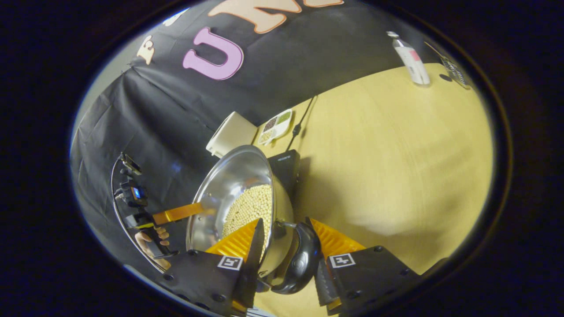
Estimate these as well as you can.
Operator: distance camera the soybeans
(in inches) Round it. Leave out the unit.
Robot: 10
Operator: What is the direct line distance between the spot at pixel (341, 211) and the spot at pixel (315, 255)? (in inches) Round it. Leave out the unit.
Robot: 6
